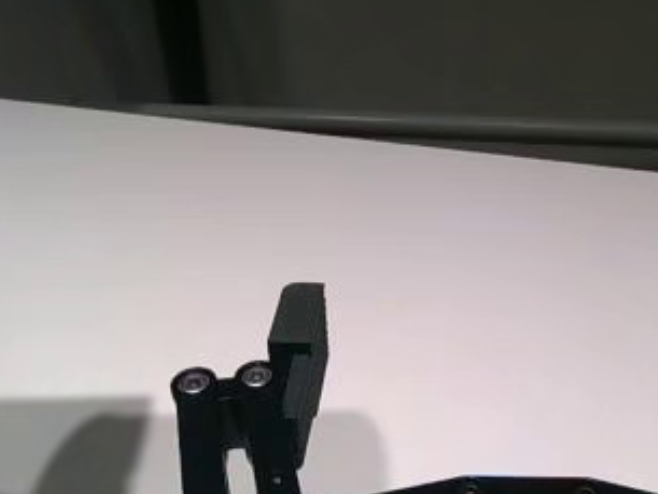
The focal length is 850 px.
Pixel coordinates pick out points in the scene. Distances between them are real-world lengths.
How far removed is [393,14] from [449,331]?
64.9 centimetres

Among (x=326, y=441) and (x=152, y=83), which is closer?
(x=326, y=441)

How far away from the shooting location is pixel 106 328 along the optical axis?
1.190 feet

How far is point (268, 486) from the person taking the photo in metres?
0.131

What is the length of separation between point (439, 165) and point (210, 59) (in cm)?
62.9

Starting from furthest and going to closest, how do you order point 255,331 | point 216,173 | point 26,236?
1. point 216,173
2. point 26,236
3. point 255,331

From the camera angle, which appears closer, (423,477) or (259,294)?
(423,477)

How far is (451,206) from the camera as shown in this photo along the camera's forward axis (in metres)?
0.421

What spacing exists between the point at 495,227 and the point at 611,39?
0.567 metres

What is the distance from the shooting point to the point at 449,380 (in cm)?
31.8

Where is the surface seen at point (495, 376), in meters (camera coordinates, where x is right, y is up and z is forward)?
(0.063, -0.048, 0.316)

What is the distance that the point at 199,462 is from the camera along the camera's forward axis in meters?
0.137

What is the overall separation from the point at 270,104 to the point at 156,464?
0.768 metres

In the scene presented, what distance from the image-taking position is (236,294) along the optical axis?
1.230 feet

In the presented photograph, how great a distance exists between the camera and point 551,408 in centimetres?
30.0

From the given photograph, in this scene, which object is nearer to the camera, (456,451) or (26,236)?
(456,451)

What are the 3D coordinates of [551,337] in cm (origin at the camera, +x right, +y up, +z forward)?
(8.9, -3.6, 33.2)

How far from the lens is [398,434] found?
298 millimetres

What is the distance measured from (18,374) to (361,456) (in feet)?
0.461

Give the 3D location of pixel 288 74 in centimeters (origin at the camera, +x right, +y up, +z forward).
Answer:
(-4.5, 20.1, 99.8)

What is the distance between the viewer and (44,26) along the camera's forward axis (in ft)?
2.647

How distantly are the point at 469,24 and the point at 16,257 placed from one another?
2.050ft

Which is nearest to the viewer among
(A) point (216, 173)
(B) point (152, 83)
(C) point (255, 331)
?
(C) point (255, 331)
